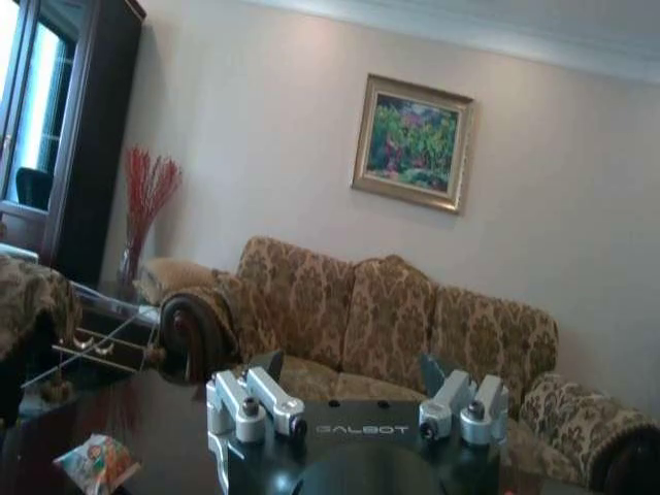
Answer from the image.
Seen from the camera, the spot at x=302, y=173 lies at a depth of 8.2 ft.
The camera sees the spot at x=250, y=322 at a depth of 5.6 ft.
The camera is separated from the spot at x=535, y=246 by 7.8 ft.
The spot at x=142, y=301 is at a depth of 6.5 ft.
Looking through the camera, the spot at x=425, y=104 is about 8.1 ft away.
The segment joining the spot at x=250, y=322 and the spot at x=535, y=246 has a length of 6.6 ft.
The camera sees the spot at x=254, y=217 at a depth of 8.2 ft.
